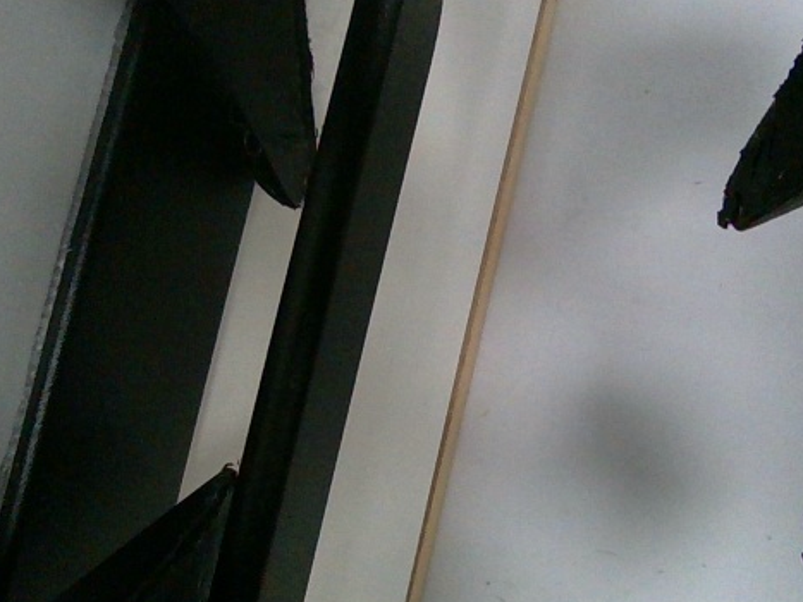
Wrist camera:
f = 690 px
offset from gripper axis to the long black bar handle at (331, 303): left by 0.025 m; up by 0.030 m
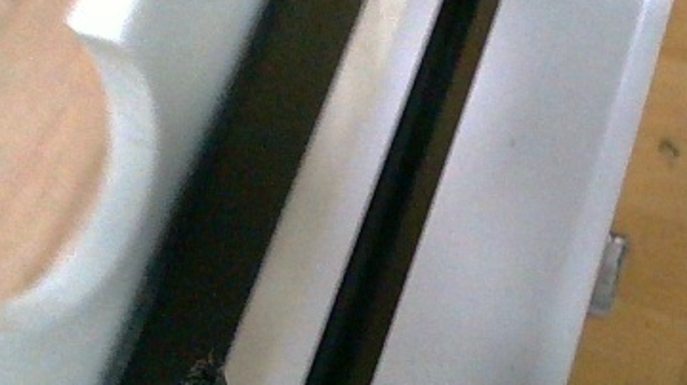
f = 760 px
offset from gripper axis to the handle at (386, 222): left by 0.019 m; up by 0.006 m
